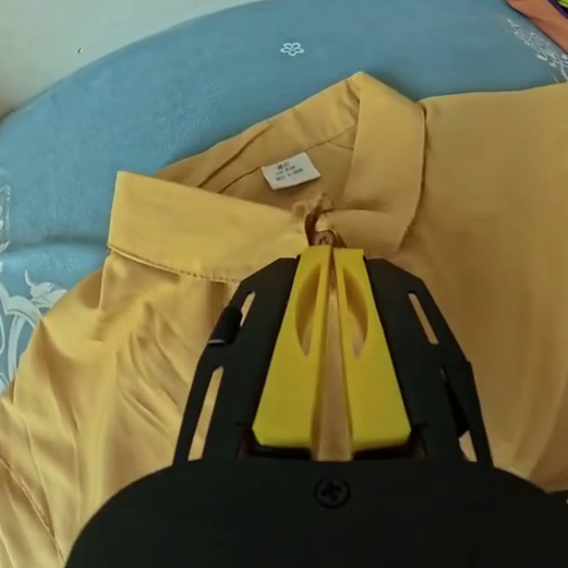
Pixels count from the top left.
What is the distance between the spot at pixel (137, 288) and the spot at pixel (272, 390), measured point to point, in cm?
About 21 centimeters.
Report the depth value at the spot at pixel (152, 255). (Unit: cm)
I'd say 24 centimeters.
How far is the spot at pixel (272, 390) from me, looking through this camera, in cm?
Around 7 centimeters.
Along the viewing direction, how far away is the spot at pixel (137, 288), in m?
The camera is 0.25 meters from the spot at pixel (137, 288).
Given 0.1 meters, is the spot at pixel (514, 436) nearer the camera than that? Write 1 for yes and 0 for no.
0
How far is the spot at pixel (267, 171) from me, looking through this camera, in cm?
The depth is 29 centimeters.
